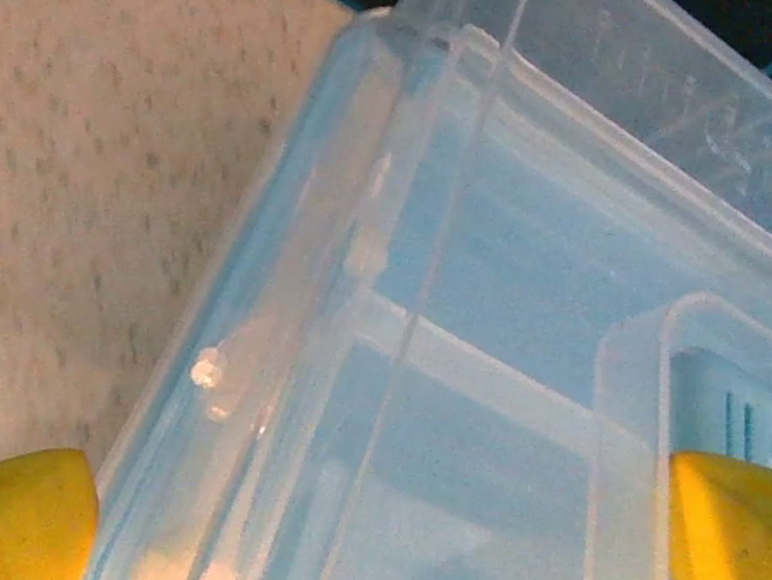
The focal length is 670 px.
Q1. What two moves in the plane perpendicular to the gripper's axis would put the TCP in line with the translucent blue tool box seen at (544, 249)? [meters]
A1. 0.063 m to the right, then 0.041 m down

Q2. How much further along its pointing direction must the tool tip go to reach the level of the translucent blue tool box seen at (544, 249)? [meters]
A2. 0.152 m

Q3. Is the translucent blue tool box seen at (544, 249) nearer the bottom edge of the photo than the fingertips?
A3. no

